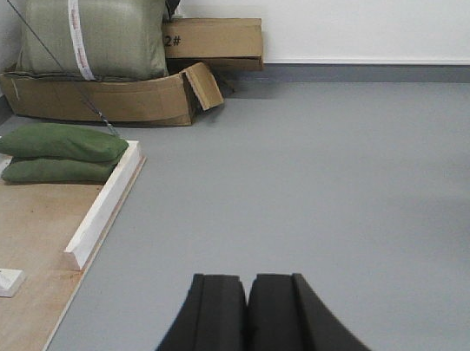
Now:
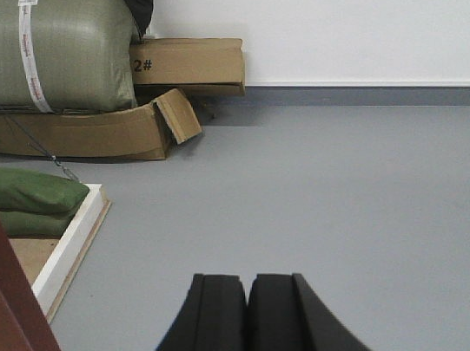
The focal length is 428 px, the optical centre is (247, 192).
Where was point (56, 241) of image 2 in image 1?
[101, 186]
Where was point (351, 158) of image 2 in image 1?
[359, 125]
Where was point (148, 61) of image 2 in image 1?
[177, 37]
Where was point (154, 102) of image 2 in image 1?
[183, 72]
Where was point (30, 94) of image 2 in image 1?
[77, 62]
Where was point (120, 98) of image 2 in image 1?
[154, 67]
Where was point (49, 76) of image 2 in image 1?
[94, 47]
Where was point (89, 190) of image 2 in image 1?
[128, 145]
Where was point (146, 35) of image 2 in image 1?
[175, 15]
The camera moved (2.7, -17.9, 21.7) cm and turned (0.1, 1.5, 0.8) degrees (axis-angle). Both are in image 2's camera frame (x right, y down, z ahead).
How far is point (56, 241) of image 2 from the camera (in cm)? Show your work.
In image 1: (101, 186)
Lens distortion: small
Corrected for the turn = (101, 186) rotated by (-0.1, -1.5, -0.8) degrees = (88, 189)
Shift in y = 189 - 241 = -52 px
Pixels from centre = 189 - 192 = -3 px
Depth = (focal length * move down - pixels from centre * move ahead) / shift = (428 * (-17.9) - (-3) * 21.7) / (-52) = (-7661.2 - (-65.1)) / (-52) = -7596.1 / (-52) = 146.1 cm
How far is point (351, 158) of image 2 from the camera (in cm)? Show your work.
In image 1: (359, 125)
Lens distortion: small
Corrected for the turn = (359, 125) rotated by (-0.1, -1.5, -0.8) degrees = (346, 125)
Shift in y = 125 - 158 = -33 px
Pixels from centre = 125 - 192 = -67 px
Depth = (focal length * move down - pixels from centre * move ahead) / shift = (428 * (-17.9) - (-67) * 21.7) / (-33) = (-7661.2 - (-1453.9)) / (-33) = -6207.3 / (-33) = 188.1 cm
